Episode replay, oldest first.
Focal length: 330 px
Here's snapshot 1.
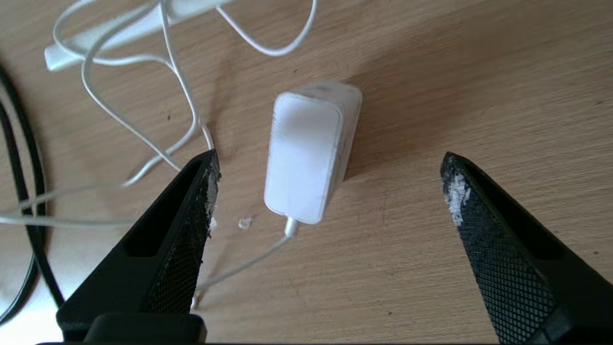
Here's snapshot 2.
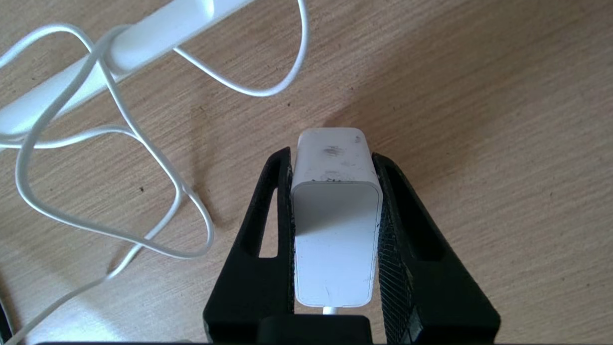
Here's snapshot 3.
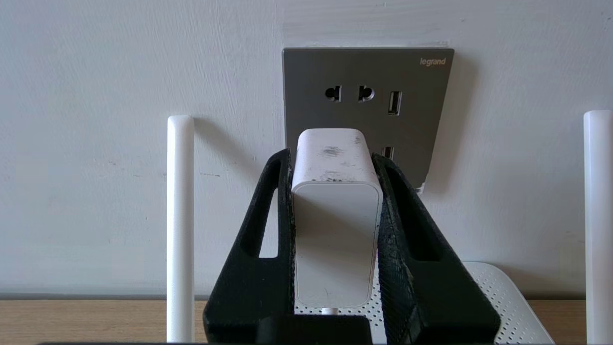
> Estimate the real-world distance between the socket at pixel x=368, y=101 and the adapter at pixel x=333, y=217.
0.085 metres
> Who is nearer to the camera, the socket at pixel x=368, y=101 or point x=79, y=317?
the socket at pixel x=368, y=101
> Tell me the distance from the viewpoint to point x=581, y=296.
0.238 metres
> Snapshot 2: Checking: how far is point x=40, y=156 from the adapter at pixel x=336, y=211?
0.162 metres
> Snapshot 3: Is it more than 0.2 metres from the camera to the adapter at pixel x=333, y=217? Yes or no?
no
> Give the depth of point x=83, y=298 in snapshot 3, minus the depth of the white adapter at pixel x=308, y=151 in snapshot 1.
0.123 metres
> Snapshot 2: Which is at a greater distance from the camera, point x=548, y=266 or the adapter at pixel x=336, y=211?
point x=548, y=266
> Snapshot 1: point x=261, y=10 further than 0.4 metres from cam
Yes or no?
no
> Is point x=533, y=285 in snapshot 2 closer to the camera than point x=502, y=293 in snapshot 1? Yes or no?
no
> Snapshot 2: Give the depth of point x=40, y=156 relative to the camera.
0.167 metres
